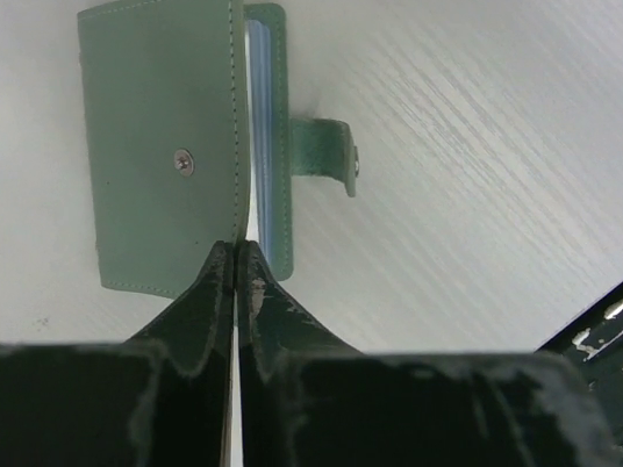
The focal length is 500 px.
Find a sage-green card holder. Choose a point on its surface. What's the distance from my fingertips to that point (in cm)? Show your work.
Where the fingertips would meet: at (237, 252), depth ≈ 14.9 cm
Sage-green card holder: at (179, 171), depth ≈ 16.2 cm
Ahead = object depth - fingertip depth = 16.2 - 14.9 = 1.3 cm
Right of the fingertips ≈ -1.9 cm
Down from the fingertips ≈ -2.5 cm
Distance = √(ahead² + right² + down²) = √(1.3² + (-1.9)² + (-2.5)²) = 3.4 cm
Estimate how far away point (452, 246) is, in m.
0.190
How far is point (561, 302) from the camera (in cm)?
18.9
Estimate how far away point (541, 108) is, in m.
0.179
